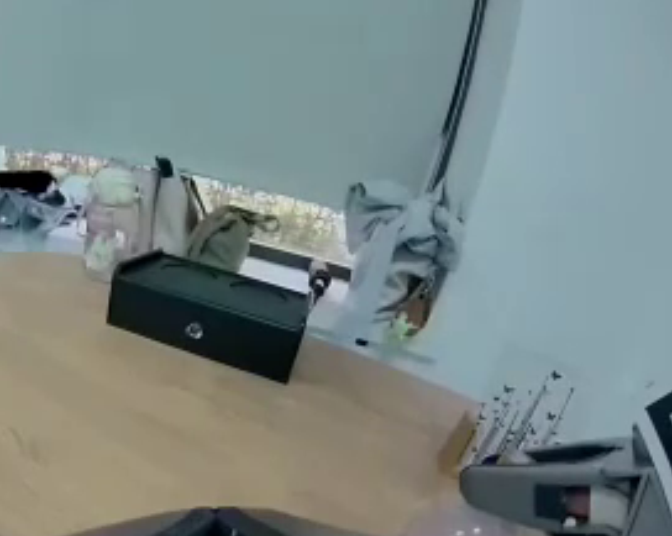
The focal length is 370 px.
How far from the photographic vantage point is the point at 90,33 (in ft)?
3.15

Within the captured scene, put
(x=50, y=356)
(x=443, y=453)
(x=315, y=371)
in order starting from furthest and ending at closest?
(x=315, y=371) → (x=443, y=453) → (x=50, y=356)

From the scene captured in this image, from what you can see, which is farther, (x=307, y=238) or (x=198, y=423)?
(x=307, y=238)

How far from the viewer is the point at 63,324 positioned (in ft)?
1.19

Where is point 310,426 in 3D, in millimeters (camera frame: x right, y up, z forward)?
(-20, -157, 356)

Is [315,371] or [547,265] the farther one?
[547,265]

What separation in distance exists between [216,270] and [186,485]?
1.137ft

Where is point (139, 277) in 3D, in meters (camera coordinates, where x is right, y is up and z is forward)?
(-0.235, -0.007, 0.411)

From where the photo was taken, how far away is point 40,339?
0.32m

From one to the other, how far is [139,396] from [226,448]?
0.10 meters

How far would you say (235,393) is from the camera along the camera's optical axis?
0.36 metres

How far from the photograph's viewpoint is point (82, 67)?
3.219 feet

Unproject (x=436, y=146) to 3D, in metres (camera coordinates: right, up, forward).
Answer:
(0.342, 0.405, 1.303)

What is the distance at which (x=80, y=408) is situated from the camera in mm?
249

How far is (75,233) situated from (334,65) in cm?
96.4

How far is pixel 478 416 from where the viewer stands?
0.37 meters

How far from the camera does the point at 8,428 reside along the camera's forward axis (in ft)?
0.63

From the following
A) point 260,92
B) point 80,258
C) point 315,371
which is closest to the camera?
point 315,371

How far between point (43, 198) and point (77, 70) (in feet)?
1.49

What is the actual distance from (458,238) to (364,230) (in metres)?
0.27

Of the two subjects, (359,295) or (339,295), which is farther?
(339,295)

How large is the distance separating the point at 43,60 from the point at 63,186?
0.45 metres

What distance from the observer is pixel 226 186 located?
1214 mm
